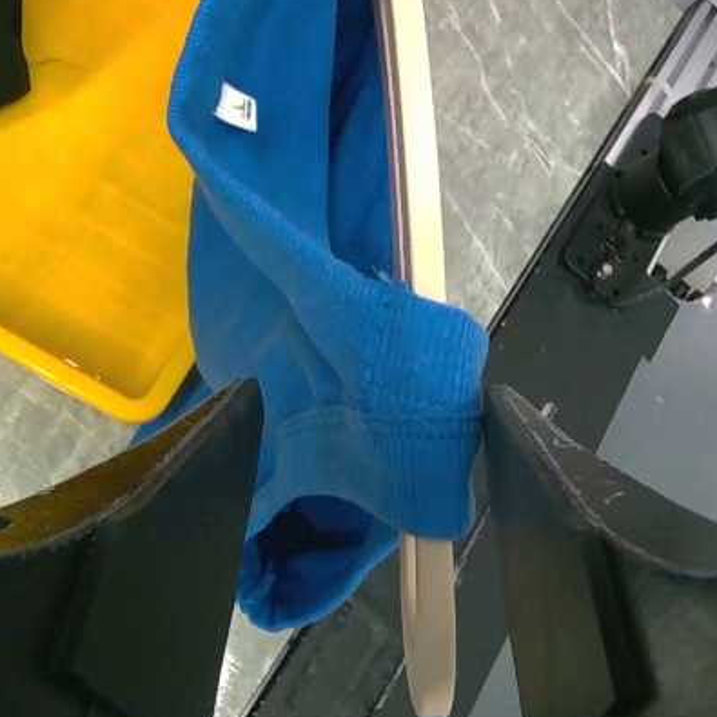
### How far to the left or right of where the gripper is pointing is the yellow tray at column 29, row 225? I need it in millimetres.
Left 224 millimetres.

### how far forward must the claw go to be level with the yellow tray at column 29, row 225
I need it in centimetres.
~23.1 centimetres.

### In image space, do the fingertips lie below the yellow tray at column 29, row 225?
Yes.

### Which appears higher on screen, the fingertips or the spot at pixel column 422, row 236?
The spot at pixel column 422, row 236.

